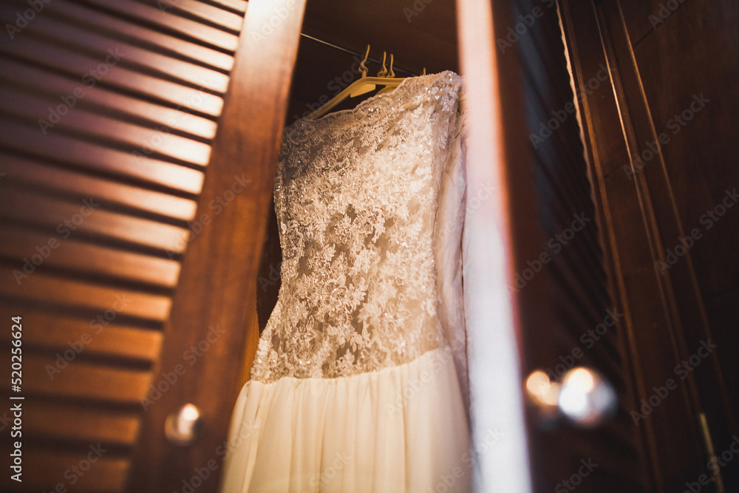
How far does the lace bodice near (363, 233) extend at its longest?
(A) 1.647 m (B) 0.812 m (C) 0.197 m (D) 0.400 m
(D)

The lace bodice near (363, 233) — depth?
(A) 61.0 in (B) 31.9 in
(B)

